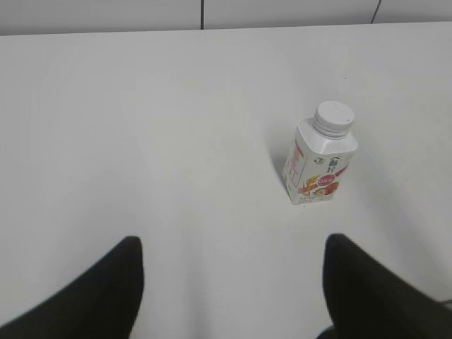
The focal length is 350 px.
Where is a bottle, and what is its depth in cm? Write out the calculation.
Pixel: (319, 165)
Edge pixels: (294, 145), (349, 163)
Size in the image = √((349 - 294)² + (163 - 145)²) = 58 px
Physical size ≈ 5.2 cm
Distance = focal length × physical size / size in the image = 350 × 5.2 / 58 = 31.4 cm
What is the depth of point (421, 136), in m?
0.44
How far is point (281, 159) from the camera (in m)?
0.40
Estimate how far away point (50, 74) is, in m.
0.49
